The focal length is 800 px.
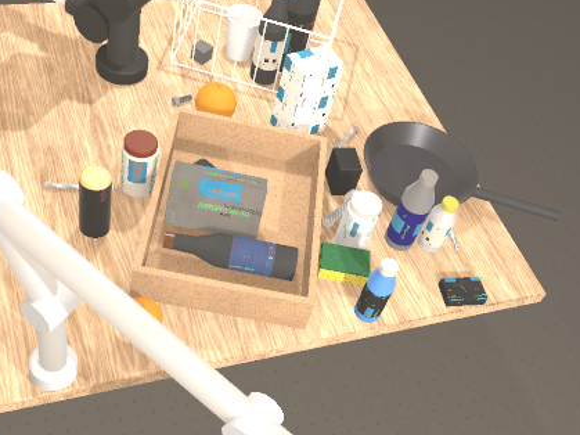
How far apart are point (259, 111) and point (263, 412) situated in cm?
86.1

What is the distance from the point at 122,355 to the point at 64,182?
368 millimetres

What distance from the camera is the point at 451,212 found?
1464mm

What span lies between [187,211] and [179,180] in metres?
0.058

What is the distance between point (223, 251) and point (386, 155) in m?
0.482

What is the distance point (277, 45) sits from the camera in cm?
167.4

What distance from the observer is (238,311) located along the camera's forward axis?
1336mm

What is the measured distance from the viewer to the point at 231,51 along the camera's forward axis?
5.802ft

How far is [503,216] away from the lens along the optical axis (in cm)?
287.2

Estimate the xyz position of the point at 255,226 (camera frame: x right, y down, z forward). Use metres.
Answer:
(-0.061, 0.016, 1.415)

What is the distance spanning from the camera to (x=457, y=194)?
1.644 meters

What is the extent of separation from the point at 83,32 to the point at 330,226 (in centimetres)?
63.6

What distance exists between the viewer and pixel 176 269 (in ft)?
4.541

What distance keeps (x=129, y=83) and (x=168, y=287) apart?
54.1 centimetres

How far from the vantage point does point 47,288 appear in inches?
41.36

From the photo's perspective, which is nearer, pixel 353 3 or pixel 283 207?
pixel 283 207

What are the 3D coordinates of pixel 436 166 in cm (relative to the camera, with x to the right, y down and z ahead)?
(30.6, -10.5, 168.8)

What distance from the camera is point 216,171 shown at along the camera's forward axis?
1.422 meters

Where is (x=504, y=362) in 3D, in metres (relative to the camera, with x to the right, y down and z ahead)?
(0.659, 0.444, 2.459)
